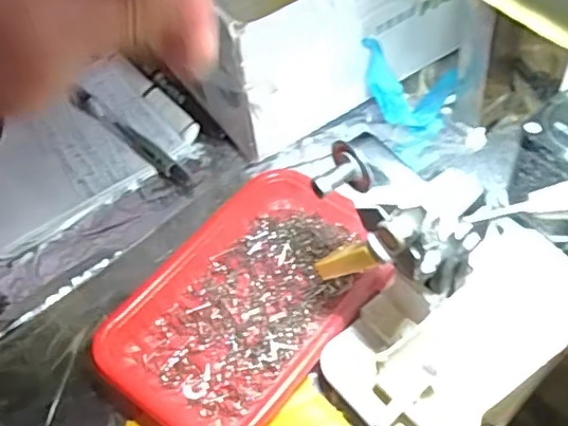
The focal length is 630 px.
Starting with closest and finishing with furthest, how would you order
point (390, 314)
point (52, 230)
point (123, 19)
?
point (123, 19) → point (390, 314) → point (52, 230)

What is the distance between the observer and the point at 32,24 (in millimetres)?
221

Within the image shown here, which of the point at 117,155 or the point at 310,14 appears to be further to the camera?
the point at 117,155

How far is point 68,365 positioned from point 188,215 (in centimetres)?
11.9

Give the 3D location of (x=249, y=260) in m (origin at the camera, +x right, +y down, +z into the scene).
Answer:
(-0.020, 0.030, 0.385)

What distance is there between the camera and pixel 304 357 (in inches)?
12.98

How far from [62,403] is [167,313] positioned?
2.87 inches

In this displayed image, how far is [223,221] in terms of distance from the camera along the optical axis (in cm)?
39.3

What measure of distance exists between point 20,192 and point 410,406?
30.9 cm

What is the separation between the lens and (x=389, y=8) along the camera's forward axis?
397mm

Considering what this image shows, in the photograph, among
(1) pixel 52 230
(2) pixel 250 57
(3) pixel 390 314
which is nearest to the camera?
(3) pixel 390 314

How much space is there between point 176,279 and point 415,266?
0.580 ft

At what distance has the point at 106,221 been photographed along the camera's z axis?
0.426 meters

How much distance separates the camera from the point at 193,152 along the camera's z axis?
45.5 cm

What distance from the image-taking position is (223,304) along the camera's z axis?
1.201 feet

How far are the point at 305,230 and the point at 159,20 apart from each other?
0.186 m

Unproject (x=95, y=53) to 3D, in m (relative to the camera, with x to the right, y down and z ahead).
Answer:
(-0.064, -0.054, 0.235)

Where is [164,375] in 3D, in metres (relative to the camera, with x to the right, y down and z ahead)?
(-0.064, 0.089, 0.343)

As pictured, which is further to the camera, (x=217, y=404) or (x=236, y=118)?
(x=236, y=118)

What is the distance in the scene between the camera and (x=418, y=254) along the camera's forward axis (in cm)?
23.3

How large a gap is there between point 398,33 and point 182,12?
229 millimetres

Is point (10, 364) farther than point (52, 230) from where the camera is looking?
No

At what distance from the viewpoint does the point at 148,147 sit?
17.42 inches
